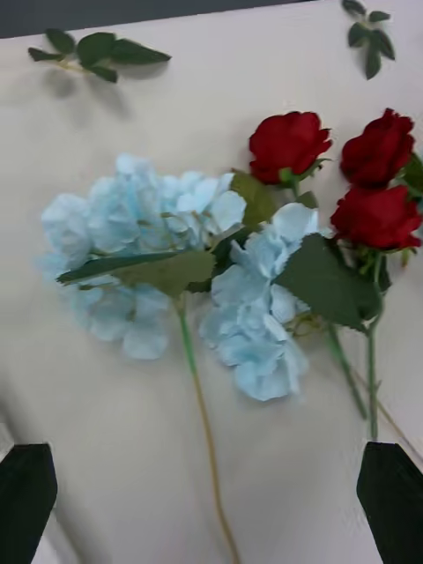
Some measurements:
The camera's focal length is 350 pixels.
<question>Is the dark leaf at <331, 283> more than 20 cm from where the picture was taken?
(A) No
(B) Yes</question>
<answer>(B)</answer>
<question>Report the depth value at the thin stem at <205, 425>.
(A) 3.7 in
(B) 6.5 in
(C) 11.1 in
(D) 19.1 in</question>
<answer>(C)</answer>
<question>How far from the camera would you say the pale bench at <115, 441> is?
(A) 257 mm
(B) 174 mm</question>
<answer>(A)</answer>
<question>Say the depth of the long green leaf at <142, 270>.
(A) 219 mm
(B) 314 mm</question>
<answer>(A)</answer>
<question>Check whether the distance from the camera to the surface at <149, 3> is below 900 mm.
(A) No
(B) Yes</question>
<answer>(B)</answer>
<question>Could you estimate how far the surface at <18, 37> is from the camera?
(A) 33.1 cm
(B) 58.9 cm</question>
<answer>(A)</answer>
